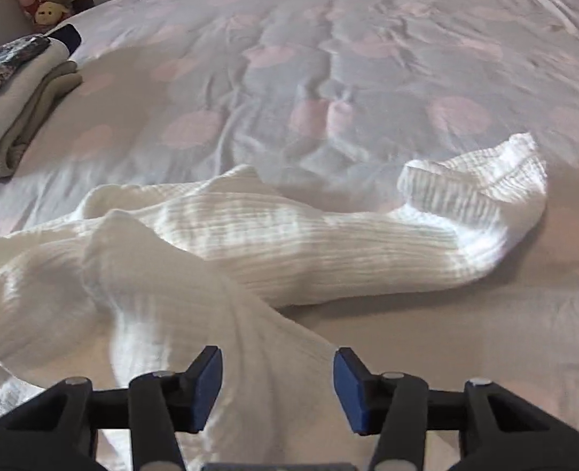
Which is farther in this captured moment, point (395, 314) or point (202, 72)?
point (202, 72)

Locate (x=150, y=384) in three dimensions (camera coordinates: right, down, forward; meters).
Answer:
(-0.034, 0.036, 0.088)

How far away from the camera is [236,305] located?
223mm

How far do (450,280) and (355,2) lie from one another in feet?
2.008

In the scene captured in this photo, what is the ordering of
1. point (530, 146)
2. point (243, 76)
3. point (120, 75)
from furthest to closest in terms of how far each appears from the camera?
1. point (120, 75)
2. point (243, 76)
3. point (530, 146)

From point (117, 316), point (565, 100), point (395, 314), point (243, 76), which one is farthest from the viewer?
point (243, 76)

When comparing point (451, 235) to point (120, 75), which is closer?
point (451, 235)

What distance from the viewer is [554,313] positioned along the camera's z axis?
243 mm

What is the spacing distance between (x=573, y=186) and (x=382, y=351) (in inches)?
10.19

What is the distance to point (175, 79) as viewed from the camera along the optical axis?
1.776 ft

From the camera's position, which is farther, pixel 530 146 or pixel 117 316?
pixel 530 146

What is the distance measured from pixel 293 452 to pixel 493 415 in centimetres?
17.4

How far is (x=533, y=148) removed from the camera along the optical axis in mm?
299

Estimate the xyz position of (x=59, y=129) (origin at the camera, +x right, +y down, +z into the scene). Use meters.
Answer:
(-0.345, -0.166, 0.521)

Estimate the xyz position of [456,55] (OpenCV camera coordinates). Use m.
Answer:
(0.230, -0.251, 0.479)

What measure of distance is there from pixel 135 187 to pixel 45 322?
16.7 cm

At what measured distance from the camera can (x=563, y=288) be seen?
254 millimetres

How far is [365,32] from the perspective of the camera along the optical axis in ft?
1.807

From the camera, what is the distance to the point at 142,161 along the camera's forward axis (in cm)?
42.6

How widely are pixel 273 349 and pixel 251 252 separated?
0.218 feet

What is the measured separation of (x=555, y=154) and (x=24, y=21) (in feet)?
8.052

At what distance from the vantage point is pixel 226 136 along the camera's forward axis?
0.428 metres

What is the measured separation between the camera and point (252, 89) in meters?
0.484
